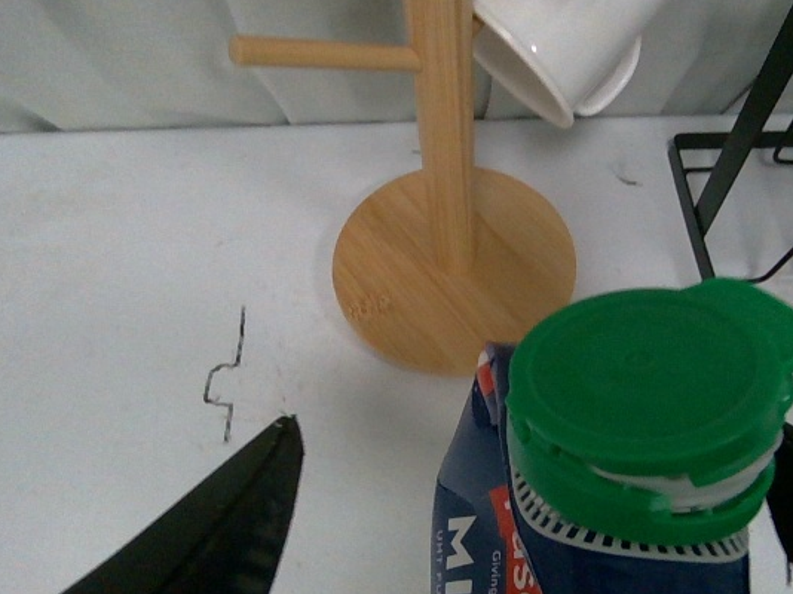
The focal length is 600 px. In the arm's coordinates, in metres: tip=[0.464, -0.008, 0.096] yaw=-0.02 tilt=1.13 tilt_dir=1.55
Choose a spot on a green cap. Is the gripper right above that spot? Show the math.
Green cap: at (646, 391)
Going straight down, the gripper lands at: (518, 421)
Error right in the image ≈ 0.009 m
Error up in the image ≈ -0.014 m, ignoring height (the point only appears above the landing spot because of the viewpoint)
Image right, in the arm's axes = (cos(yaw), sin(yaw)) = (cos(-0.02), sin(-0.02)) = (1.000, -0.020)
Image up, in the arm's axes = (-sin(yaw), cos(yaw)) = (0.020, 1.000)
Move = error right × image right + error up × image up = 0.009 × (1.000, -0.020) + (-0.014) × (0.020, 1.000) = (0.009, -0.014) m
New position = tip + move = (0.464, -0.008) + (0.009, -0.014) = (0.473, -0.022) m
Distance to move = √(0.009² + (-0.014)²) = 0.017 m
Lined up (within 0.02 m)? 0.017 < 0.02, so yes
